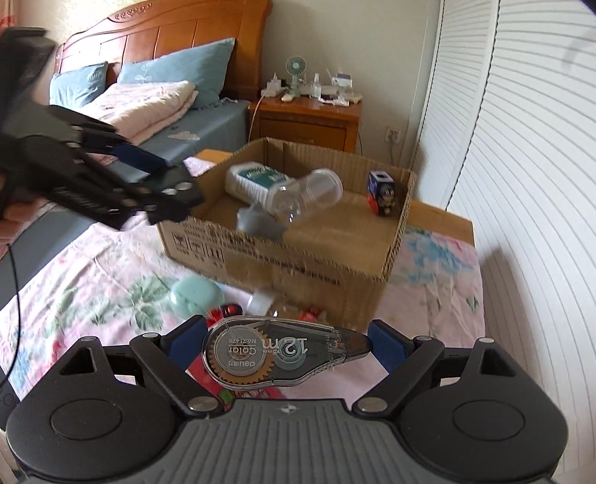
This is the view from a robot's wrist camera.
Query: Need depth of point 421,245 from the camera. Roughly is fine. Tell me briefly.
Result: It's roughly 38 centimetres from the lens.
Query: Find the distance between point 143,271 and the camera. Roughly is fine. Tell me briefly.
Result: Point 143,271 sits about 32 centimetres away.
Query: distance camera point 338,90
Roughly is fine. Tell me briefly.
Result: Depth: 126 centimetres.
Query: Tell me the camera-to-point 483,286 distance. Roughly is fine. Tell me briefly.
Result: 49 centimetres.
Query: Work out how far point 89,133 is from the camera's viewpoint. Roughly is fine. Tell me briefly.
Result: Roughly 17 centimetres from the viewpoint.
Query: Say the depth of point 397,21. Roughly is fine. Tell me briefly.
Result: The camera is 106 centimetres from point 397,21.
